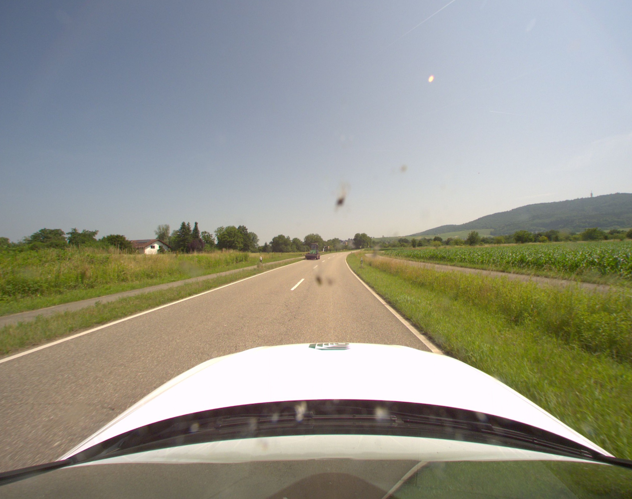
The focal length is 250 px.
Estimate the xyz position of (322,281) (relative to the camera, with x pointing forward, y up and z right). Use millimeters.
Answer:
(12819, -1627, 388)

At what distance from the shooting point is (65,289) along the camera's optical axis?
1031 centimetres

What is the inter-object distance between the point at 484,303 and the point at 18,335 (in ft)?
29.8

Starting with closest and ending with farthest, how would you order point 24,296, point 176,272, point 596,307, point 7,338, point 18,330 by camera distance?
point 596,307, point 7,338, point 18,330, point 24,296, point 176,272

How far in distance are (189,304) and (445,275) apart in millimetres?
8588

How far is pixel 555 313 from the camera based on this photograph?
159 inches

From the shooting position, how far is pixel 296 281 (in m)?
13.0

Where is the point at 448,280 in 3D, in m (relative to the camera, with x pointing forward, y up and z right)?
(7.81, -0.98, 4.28)

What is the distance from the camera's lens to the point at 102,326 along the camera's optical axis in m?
5.17

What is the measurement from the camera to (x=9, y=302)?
8.66 m

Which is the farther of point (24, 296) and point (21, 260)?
point (21, 260)

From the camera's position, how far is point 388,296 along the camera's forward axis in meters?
7.53

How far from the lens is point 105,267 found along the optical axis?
12.9 meters

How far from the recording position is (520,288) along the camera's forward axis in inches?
192

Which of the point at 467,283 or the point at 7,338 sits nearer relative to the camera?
the point at 7,338

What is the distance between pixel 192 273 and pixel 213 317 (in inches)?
612

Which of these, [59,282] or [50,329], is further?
[59,282]

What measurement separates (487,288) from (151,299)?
933 cm

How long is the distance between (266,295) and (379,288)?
13.4ft

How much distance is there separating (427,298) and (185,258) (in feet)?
64.0

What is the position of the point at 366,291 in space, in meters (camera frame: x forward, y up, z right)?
(9.54, -1.60, 2.00)

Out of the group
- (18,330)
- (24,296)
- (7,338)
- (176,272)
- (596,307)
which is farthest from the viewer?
(176,272)

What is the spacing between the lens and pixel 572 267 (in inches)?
430
